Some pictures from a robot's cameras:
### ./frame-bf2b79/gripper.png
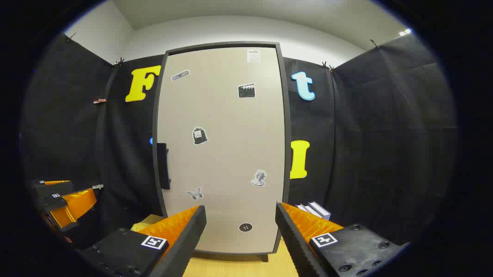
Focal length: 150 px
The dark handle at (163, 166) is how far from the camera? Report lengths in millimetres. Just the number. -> 361
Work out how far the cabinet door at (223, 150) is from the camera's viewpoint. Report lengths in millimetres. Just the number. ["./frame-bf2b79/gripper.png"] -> 377
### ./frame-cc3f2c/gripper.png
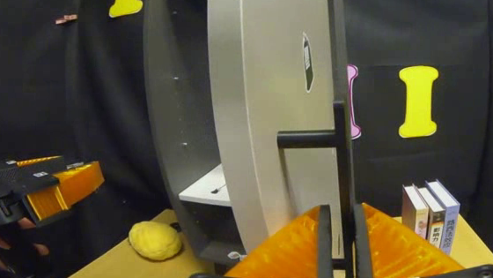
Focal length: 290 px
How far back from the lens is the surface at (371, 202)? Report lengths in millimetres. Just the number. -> 1113
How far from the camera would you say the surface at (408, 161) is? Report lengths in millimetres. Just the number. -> 1033
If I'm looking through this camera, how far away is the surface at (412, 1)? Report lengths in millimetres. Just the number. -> 818
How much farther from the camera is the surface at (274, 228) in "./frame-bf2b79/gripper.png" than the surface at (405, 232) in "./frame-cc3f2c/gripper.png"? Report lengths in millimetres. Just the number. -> 276
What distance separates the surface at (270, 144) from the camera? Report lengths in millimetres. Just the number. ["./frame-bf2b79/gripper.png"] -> 374
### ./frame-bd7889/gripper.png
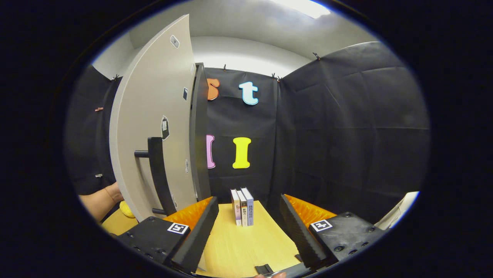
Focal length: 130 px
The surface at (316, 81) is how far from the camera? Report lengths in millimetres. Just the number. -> 691
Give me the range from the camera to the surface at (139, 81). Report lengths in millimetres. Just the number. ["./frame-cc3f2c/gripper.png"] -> 854
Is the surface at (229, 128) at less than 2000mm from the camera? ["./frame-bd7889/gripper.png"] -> Yep.
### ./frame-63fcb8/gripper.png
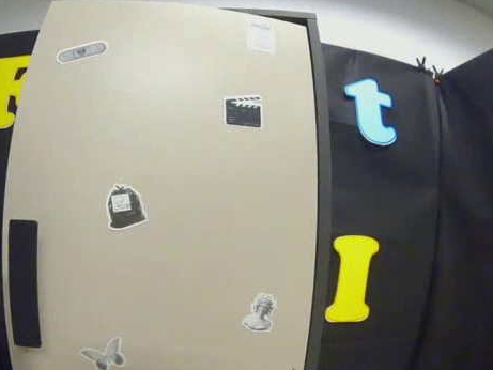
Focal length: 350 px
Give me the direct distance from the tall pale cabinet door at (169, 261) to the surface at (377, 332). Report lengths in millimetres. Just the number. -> 1017
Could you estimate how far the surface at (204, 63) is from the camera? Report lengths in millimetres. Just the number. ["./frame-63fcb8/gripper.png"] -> 391
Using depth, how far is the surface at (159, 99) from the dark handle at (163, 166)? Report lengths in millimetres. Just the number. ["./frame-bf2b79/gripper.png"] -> 226
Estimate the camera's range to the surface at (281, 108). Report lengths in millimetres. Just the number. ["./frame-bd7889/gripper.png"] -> 1170
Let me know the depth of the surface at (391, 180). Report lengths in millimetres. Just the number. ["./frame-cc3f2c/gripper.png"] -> 1071
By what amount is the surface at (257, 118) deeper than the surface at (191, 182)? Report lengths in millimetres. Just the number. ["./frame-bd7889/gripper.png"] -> 768
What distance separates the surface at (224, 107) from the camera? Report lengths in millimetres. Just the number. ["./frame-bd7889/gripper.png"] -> 1051
